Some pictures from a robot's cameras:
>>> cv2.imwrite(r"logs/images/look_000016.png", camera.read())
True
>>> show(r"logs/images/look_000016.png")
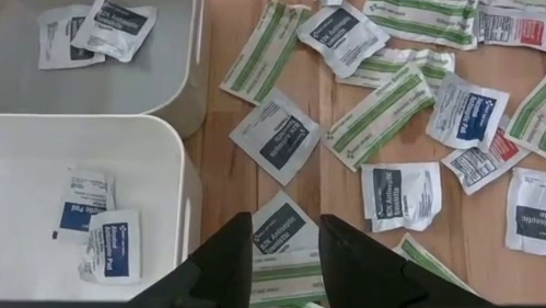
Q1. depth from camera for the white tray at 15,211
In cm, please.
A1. 24.9

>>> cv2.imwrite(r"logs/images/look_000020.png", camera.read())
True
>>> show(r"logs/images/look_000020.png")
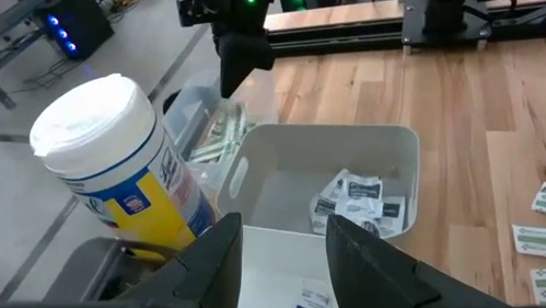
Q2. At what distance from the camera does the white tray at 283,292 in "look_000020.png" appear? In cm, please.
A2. 35.9

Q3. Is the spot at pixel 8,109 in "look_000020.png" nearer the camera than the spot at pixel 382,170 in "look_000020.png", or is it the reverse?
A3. spot at pixel 382,170 in "look_000020.png"

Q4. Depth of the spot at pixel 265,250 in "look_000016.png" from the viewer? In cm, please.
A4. 24.1

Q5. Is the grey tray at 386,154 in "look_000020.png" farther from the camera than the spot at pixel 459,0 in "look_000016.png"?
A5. yes

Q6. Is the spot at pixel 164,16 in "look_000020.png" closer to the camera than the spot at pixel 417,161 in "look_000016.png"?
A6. no

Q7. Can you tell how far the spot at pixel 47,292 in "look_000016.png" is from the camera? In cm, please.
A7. 23.5

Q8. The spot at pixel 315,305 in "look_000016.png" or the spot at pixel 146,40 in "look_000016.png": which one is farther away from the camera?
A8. spot at pixel 146,40 in "look_000016.png"

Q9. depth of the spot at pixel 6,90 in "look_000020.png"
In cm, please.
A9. 310.9

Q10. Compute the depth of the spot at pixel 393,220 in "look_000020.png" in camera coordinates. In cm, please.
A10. 38.7

